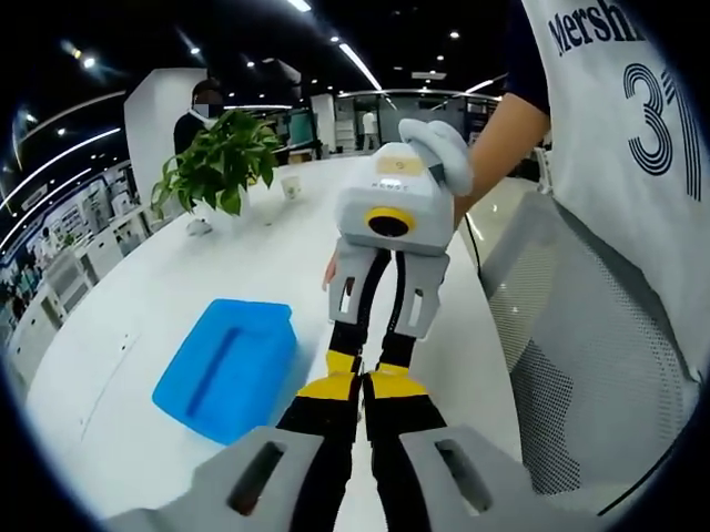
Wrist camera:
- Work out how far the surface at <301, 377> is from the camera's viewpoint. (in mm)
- Roughly 229 millimeters from the viewpoint.
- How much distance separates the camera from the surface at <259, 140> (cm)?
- Estimated at 50.9 centimeters.
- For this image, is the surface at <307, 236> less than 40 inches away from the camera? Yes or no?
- yes
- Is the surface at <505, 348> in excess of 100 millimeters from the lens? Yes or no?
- yes
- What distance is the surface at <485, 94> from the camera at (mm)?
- Looks like 4069 millimeters.
